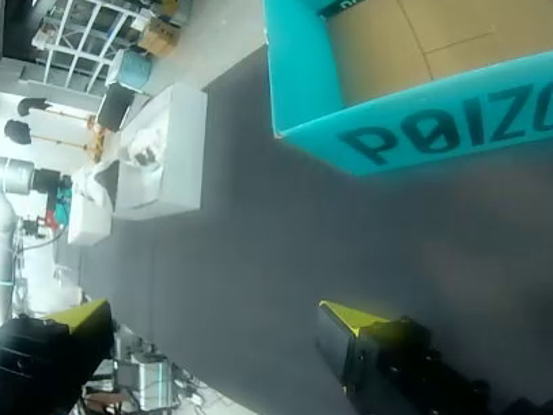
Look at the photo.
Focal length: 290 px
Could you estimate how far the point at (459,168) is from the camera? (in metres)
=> Approx. 0.277m
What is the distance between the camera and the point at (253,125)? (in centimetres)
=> Approx. 52.8cm
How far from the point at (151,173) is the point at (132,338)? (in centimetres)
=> Approx. 205.7cm
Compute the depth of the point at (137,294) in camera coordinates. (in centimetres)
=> Approx. 78.9cm
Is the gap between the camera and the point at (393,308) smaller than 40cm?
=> Yep
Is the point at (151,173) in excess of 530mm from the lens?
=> Yep
